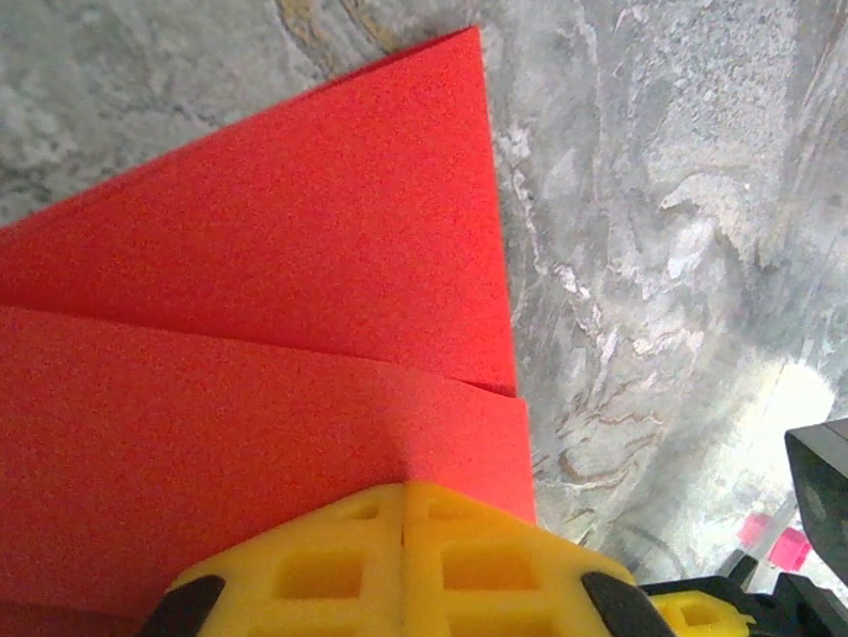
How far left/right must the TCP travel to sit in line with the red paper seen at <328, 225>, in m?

0.008 m to the left.

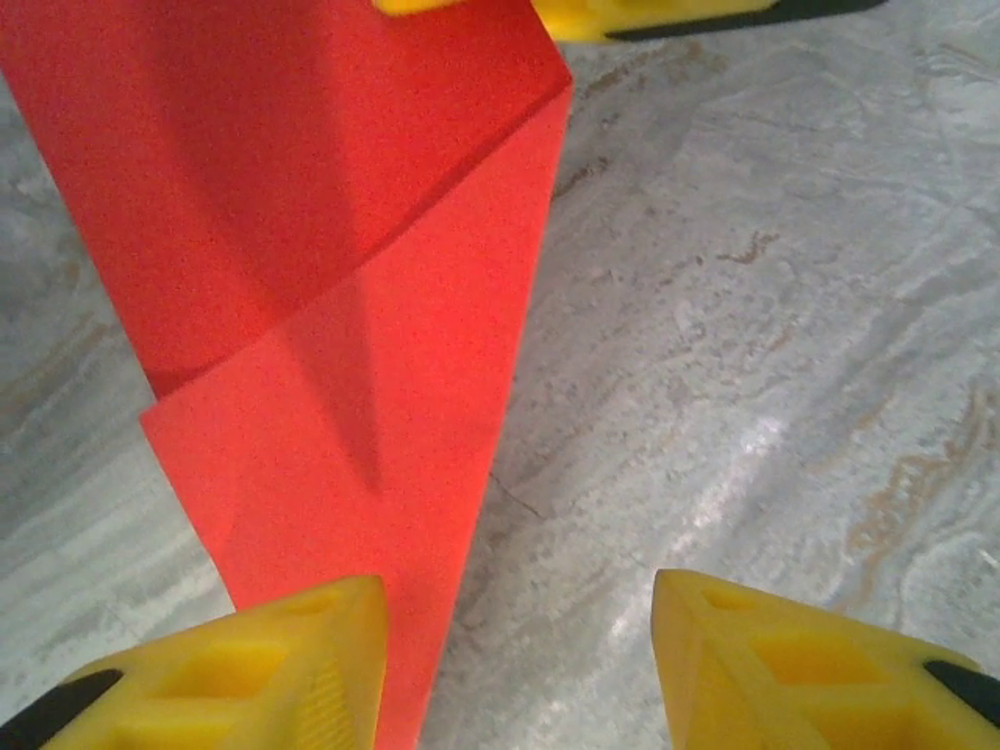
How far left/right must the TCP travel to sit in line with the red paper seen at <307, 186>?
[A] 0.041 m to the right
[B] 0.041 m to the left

B

